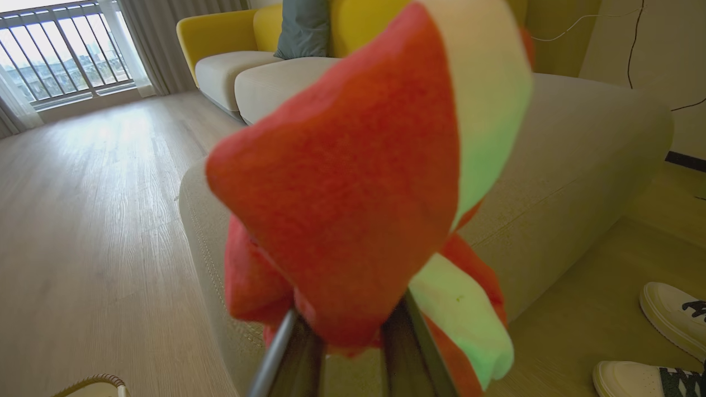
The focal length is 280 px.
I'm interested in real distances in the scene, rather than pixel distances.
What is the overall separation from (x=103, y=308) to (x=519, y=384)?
97.0 cm

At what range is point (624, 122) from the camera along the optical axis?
49.4cm

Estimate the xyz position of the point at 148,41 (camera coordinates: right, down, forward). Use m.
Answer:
(-2.100, -1.617, 2.735)

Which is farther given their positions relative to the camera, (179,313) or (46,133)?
(46,133)

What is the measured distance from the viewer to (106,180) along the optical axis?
4.311 feet

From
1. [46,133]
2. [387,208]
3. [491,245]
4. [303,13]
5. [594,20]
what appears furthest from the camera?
[46,133]

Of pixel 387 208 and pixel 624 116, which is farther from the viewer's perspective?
pixel 624 116

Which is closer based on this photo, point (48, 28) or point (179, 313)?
point (179, 313)

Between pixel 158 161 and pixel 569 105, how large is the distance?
173.0 cm

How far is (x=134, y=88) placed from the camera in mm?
2825

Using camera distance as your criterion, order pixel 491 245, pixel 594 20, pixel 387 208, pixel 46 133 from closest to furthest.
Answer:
pixel 387 208
pixel 491 245
pixel 594 20
pixel 46 133

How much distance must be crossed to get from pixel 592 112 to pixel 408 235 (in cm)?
64.9

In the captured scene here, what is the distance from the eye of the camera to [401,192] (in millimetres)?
61

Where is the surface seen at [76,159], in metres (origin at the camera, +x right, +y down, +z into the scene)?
(-1.682, -0.240, 1.608)

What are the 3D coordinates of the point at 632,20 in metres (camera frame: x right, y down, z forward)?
(1.046, -0.667, 0.973)

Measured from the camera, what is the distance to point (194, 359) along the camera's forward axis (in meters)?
0.569

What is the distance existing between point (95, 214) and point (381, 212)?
1457 millimetres

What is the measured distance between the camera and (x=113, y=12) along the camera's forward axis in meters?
2.558

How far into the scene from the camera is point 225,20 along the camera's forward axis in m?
2.329

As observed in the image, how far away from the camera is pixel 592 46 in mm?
1110

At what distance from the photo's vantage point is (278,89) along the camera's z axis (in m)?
1.089

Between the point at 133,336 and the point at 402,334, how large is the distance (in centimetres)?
81.6

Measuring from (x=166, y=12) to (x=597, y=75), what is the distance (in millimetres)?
3625
